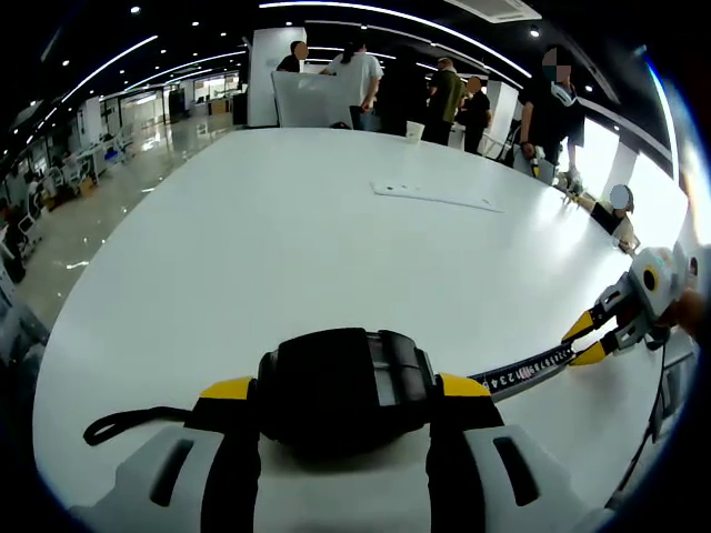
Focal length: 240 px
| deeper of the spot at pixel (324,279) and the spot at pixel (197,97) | The spot at pixel (197,97). |
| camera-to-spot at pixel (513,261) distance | 303 mm. |
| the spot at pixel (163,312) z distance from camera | 179 mm. |
